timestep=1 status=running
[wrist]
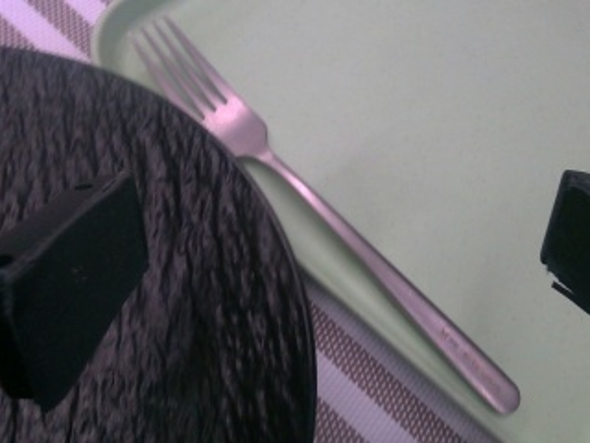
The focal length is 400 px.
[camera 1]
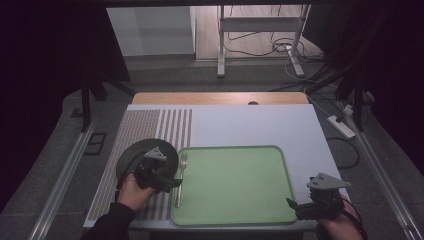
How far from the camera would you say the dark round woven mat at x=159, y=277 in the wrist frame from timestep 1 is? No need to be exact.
Somewhere near 128mm.
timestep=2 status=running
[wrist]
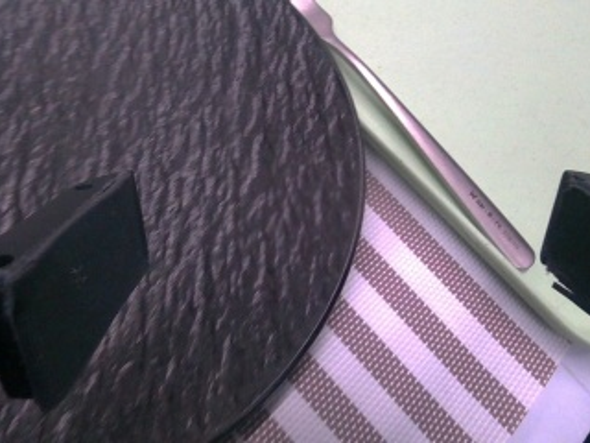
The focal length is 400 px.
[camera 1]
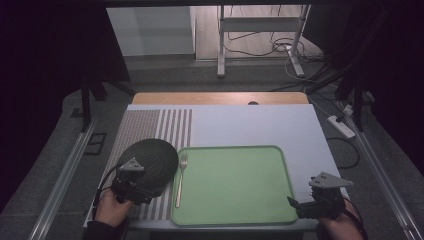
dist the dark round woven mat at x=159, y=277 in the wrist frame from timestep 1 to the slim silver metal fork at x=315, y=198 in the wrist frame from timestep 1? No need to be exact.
Approximately 63mm.
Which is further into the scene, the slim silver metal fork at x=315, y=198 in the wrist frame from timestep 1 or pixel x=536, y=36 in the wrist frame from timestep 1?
It would be pixel x=536, y=36 in the wrist frame from timestep 1.
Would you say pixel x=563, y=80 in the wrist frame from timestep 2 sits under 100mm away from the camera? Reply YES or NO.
NO.
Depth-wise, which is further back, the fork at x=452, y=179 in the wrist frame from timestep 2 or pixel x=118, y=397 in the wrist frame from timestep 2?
The fork at x=452, y=179 in the wrist frame from timestep 2 is further.
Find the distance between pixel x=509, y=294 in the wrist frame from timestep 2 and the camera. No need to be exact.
Maybe 153mm.
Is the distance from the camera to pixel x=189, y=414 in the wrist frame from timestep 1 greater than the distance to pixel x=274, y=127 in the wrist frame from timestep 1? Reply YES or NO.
NO.
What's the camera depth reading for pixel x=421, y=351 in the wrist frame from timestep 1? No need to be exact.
Roughly 140mm from the viewpoint.
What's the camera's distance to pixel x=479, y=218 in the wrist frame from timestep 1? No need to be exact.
It's 162mm away.
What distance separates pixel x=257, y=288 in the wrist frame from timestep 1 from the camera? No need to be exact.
Its depth is about 126mm.
